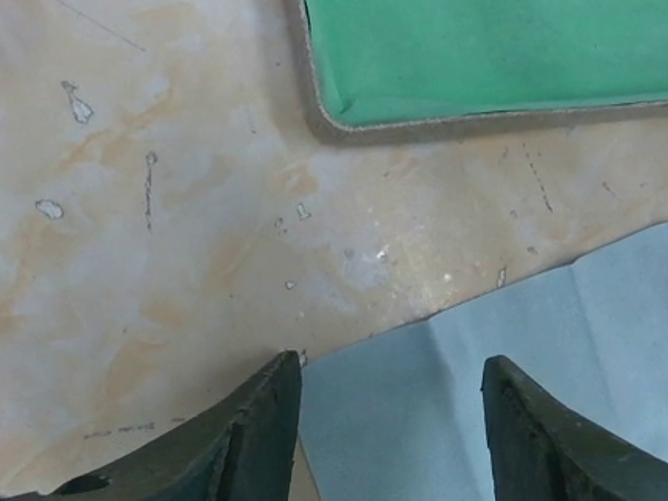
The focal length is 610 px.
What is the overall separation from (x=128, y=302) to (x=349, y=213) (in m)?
0.06

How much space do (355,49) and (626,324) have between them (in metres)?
0.11

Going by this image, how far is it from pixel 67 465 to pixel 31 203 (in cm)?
6.0

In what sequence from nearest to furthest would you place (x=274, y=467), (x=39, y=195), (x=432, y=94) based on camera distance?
(x=274, y=467), (x=39, y=195), (x=432, y=94)

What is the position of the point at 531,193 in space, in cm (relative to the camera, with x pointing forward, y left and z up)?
(17.3, -5.7, 1.6)

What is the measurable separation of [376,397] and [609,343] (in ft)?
0.24

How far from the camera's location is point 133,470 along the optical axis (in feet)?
0.27

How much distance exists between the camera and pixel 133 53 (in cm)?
15.2

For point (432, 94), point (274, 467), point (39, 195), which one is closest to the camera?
point (274, 467)

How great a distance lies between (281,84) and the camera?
0.523 ft

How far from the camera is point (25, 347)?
0.14m

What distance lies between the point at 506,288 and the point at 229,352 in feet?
0.25

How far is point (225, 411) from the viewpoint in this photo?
4.20 inches

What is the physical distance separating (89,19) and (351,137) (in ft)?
0.22

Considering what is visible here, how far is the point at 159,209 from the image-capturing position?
0.15 metres

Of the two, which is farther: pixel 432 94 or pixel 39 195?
pixel 432 94

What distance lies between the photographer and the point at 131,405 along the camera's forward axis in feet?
0.47

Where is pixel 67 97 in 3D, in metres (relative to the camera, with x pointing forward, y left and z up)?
(0.148, 0.061, 0.035)

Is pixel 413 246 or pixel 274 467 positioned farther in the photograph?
pixel 413 246

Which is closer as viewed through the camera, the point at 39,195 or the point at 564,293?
the point at 39,195

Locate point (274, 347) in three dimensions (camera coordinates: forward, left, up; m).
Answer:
(0.153, 0.015, -0.024)

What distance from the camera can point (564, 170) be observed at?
0.18m

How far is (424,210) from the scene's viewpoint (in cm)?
16.5
